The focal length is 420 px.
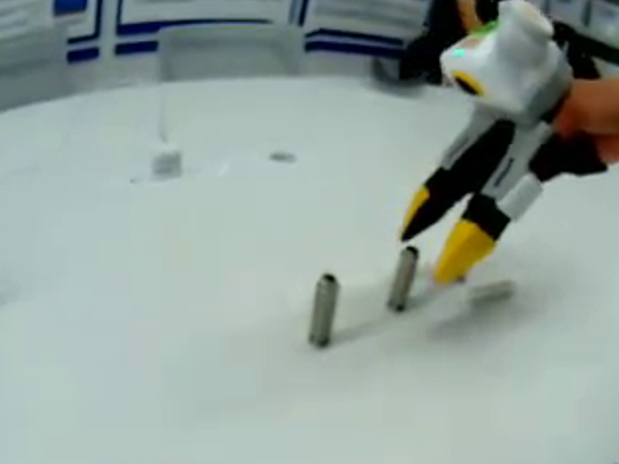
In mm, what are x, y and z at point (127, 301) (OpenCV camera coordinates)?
(-148, 50, 310)

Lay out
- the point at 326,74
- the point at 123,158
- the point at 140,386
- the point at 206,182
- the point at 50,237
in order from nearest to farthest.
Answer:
1. the point at 140,386
2. the point at 50,237
3. the point at 206,182
4. the point at 123,158
5. the point at 326,74

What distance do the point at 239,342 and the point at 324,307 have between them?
0.07 metres

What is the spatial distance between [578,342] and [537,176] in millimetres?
172

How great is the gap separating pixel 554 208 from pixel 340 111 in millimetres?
481

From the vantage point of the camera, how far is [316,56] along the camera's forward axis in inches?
92.91

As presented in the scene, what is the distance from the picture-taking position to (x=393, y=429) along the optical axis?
0.759ft

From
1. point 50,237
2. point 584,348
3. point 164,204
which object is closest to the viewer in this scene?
point 584,348

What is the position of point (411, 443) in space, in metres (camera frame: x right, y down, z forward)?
(0.058, 0.126, 0.223)

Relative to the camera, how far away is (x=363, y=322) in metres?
0.31

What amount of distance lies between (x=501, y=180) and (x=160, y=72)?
3.166ft

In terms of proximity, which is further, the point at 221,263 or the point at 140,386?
the point at 221,263

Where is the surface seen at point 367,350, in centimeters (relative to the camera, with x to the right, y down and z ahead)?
(4.1, 8.4, 28.9)

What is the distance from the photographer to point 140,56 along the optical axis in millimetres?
1865

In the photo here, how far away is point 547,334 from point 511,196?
151 millimetres

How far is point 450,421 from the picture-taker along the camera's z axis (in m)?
0.24

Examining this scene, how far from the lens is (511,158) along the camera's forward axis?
259 mm

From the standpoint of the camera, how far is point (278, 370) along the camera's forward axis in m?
0.27

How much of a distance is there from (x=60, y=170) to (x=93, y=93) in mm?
497

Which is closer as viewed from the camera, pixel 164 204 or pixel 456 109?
pixel 164 204

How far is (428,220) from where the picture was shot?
1.091 ft

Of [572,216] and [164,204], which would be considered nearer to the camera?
[164,204]

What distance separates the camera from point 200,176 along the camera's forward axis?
1.674 feet
